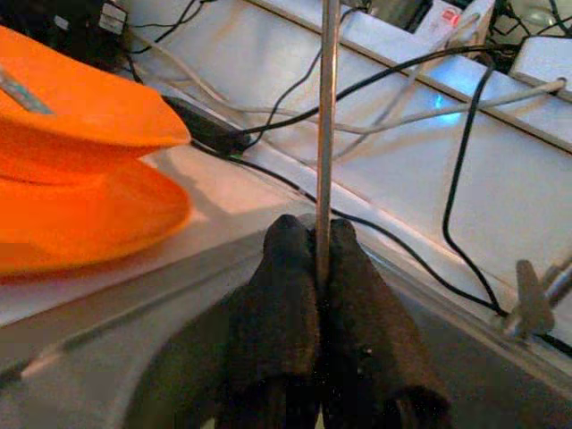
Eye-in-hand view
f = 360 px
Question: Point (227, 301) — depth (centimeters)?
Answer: 23.6 cm.

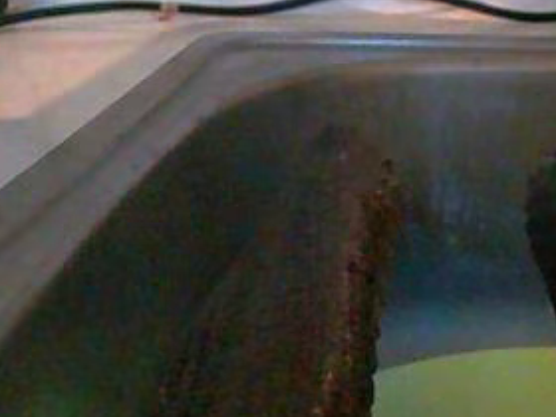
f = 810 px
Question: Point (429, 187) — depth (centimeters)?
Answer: 42.6 cm.

